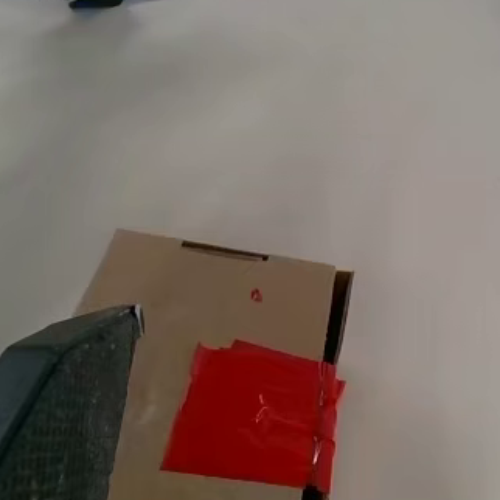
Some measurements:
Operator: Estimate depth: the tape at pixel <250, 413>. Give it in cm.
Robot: 19.5 centimeters
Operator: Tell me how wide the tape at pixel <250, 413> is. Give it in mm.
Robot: 48 millimeters
